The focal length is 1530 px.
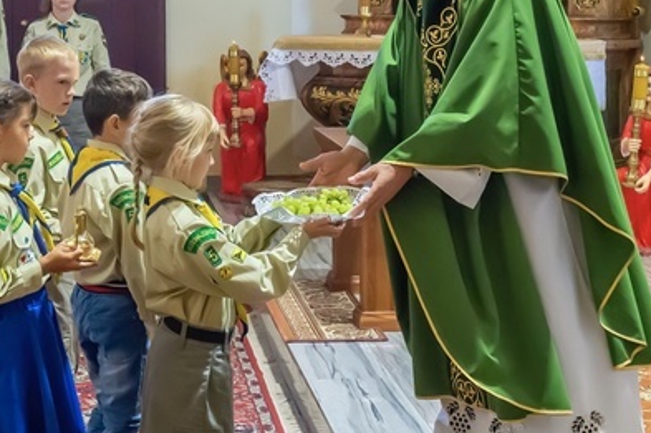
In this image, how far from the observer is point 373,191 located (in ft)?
12.1

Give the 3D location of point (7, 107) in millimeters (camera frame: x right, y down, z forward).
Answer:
(-748, -257, 3615)

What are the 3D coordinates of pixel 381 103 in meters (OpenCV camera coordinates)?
(0.15, -0.30, 4.08)

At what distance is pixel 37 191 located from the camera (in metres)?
4.59

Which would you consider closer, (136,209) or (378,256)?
(136,209)

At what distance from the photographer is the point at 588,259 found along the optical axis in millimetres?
3858

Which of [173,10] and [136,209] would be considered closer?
[136,209]

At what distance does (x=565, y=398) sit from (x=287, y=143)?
25.5 ft

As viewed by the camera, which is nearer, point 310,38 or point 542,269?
point 542,269

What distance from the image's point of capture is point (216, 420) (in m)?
3.41

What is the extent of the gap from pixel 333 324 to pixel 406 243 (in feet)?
9.54

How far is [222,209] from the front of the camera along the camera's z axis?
10.2m

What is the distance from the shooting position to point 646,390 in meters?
5.55

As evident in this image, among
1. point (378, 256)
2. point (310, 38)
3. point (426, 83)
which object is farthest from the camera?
point (310, 38)

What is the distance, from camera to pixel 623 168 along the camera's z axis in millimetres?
9093

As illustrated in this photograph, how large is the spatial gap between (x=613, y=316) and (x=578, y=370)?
0.53ft

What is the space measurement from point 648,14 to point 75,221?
7.19 metres

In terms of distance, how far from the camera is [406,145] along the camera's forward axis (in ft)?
12.2

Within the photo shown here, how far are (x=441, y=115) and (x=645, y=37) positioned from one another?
23.1 ft

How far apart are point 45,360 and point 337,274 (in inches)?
156

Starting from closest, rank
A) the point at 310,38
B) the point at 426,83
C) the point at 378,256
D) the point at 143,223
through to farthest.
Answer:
the point at 143,223
the point at 426,83
the point at 378,256
the point at 310,38

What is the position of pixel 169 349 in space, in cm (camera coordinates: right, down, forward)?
(-34, 29, 339)

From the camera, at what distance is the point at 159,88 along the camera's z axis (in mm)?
11175
